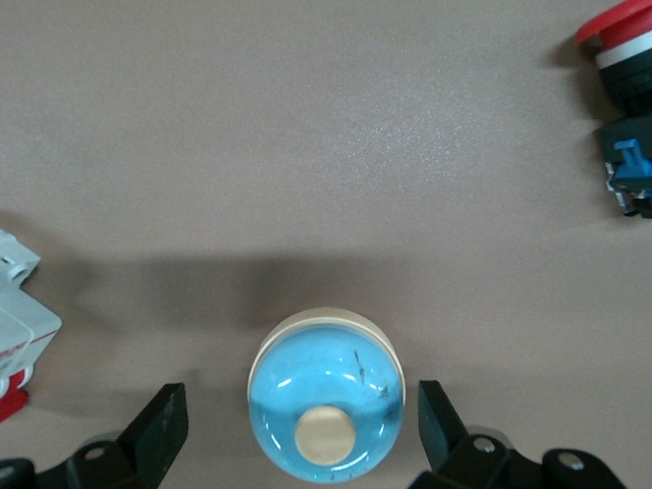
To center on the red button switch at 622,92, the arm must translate right.
